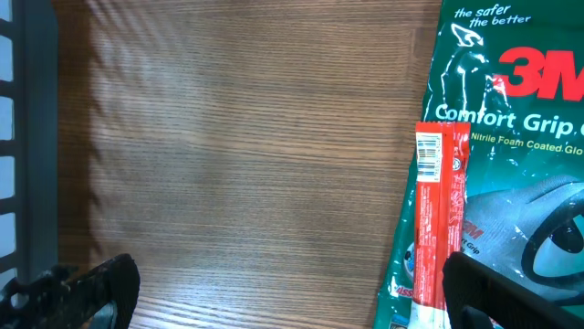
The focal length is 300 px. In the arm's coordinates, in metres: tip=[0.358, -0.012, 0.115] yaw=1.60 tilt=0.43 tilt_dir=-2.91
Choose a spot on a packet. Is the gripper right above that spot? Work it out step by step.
Packet: at (505, 80)
Spot straight below the gripper: (307, 205)
Error right in the picture ~ 0.122 m
Error up in the picture ~ 0.083 m
Picture right, in the arm's axes = (cos(yaw), sin(yaw)) = (cos(1.60), sin(1.60)) = (-0.029, 1.000)
Picture up, in the arm's axes = (-sin(yaw), cos(yaw)) = (-1.000, -0.029)
Move = error right * picture right + error up * picture up = 0.122 * (-0.029, 1.000) + 0.083 * (-1.000, -0.029) = (-0.087, 0.120) m
New position = tip + move = (0.358, -0.012) + (-0.087, 0.120) = (0.271, 0.108) m
Distance to move = sqrt((-0.087)**2 + 0.120**2) = 0.148 m
Lined up (within 0.02 m)? 0.148 >= 0.02, so no
